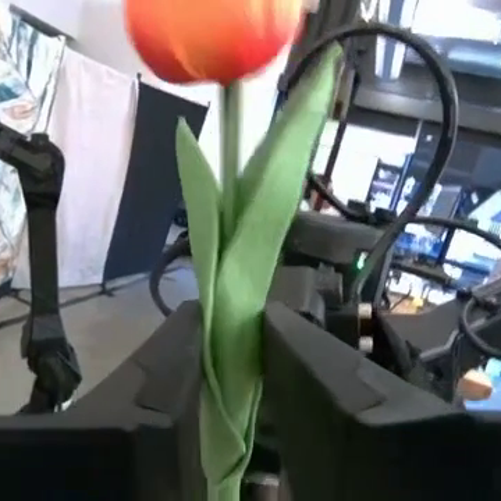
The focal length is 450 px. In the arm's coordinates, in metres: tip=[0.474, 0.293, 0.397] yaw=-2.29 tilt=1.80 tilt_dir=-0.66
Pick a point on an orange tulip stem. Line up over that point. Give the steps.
Orange tulip stem: pixel (231, 91)
Where the gripper would land: (239, 323)
Gap right in the picture ≈ -0.016 m
Gap up in the picture ≈ -0.002 m
Picture right, in the arm's axes = (cos(yaw), sin(yaw)) = (cos(-2.29), sin(-2.29)) = (-0.659, -0.752)
Picture up, in the arm's axes = (-sin(yaw), cos(yaw)) = (0.752, -0.659)
Move = gap right × picture right + gap up × picture up = -0.016 × (-0.659, -0.752) + (-0.002) × (0.752, -0.659) = (0.009, 0.013) m
Target = tip + move = (0.474, 0.293) + (0.009, 0.013) = (0.483, 0.306) m
Distance to move = √(0.009² + 0.013²) = 0.016 m
Lined up before the move (within 0.02 m)? 0.016 < 0.02, so yes
